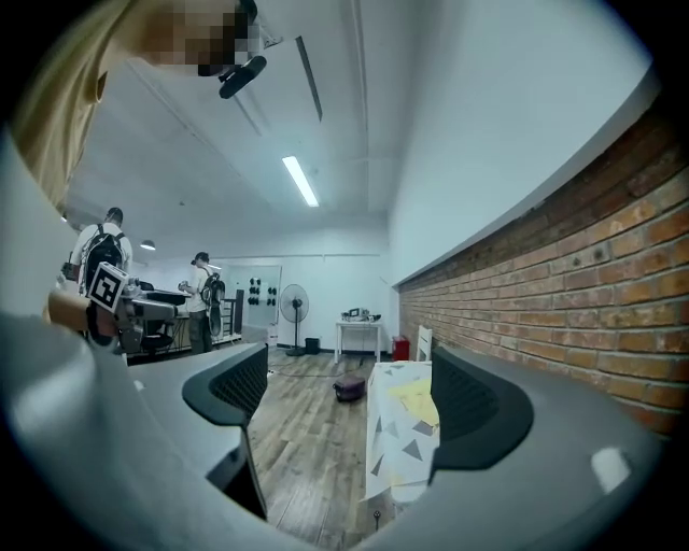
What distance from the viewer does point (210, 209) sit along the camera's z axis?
3.49m

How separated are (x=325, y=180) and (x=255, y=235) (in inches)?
95.71

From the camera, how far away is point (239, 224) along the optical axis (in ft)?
13.10

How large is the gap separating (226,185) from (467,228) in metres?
4.10

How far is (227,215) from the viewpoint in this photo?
4.03m

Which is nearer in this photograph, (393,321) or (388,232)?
(393,321)

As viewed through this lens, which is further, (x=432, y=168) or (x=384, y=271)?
(x=384, y=271)

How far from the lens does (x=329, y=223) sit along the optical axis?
12.131 feet

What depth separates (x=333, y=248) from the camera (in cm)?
355.5

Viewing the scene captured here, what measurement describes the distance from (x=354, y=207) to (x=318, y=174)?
1172mm

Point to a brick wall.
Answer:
(559, 281)

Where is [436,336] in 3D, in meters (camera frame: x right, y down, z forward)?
(0.833, 0.639, 1.316)

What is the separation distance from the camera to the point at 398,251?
241.7 cm

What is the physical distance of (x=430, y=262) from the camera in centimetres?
120.9

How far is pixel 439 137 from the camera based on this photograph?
31.22 inches

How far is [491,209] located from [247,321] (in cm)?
477.7

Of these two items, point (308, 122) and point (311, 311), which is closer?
point (308, 122)

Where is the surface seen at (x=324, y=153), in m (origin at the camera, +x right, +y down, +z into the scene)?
(-0.331, -1.724, 2.133)
